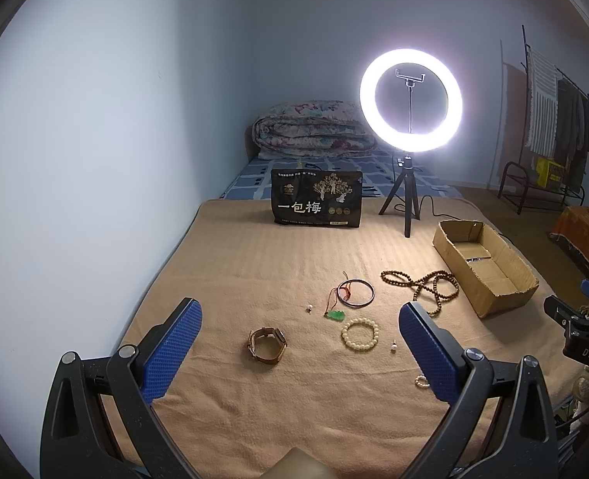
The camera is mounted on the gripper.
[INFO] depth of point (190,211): 0.663 m
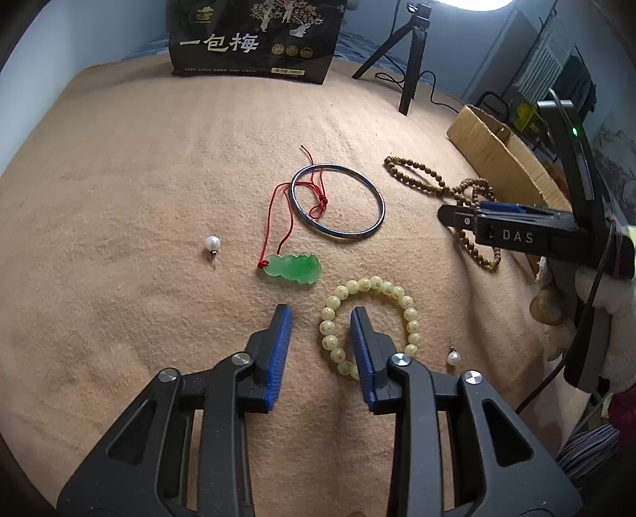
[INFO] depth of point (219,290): 0.117 m
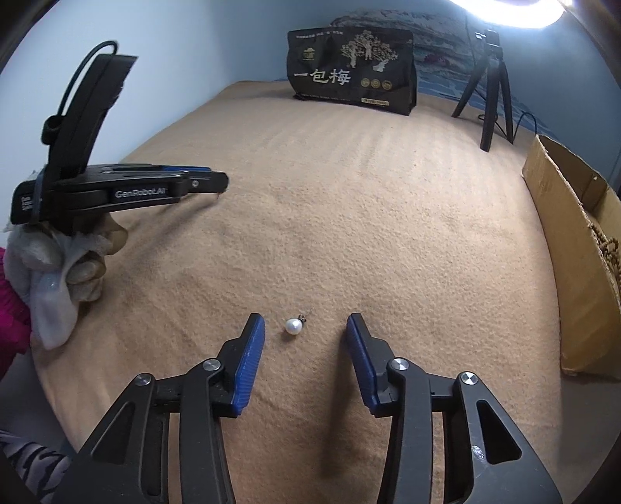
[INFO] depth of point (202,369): 0.072 m
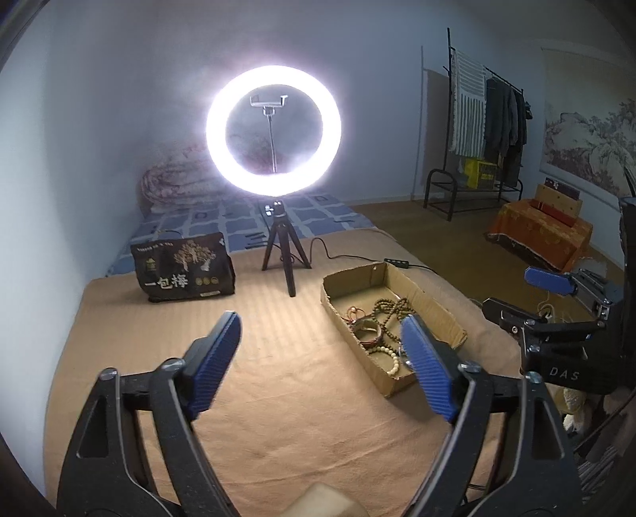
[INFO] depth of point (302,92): 0.389 m
